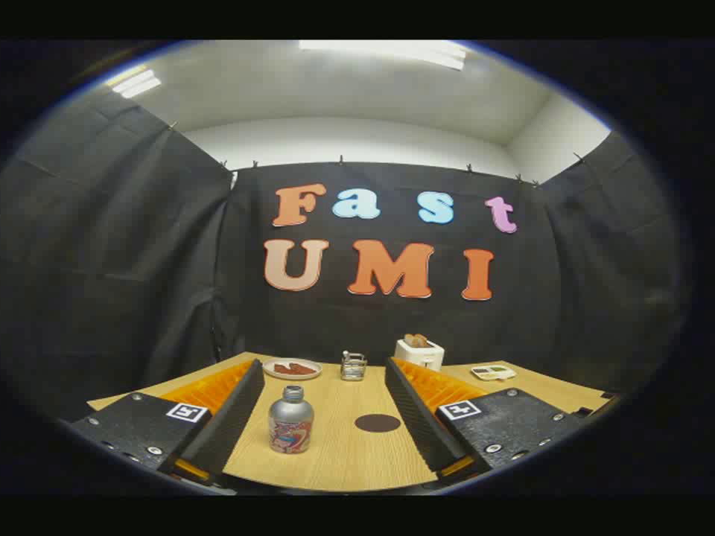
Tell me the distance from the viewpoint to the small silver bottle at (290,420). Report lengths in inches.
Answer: Around 11.1 in
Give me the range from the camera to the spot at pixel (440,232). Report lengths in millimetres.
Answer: Around 1101 mm
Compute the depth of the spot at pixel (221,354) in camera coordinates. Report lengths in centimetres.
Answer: Around 102.7 cm
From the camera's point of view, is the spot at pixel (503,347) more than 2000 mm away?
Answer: No
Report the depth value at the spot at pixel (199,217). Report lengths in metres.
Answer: Around 0.947 m
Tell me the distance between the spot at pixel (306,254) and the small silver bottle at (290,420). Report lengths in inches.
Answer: Around 35.3 in
